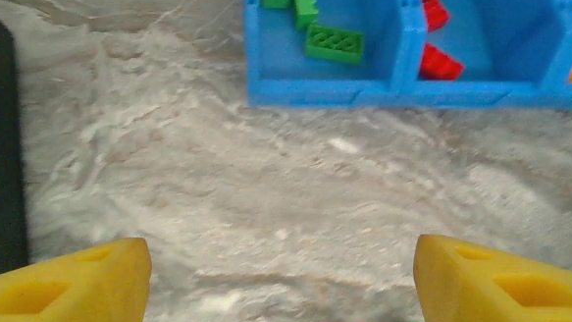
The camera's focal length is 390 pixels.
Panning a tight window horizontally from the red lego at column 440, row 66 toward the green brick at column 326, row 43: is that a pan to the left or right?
left
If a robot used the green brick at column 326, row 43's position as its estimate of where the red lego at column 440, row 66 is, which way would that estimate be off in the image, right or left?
left
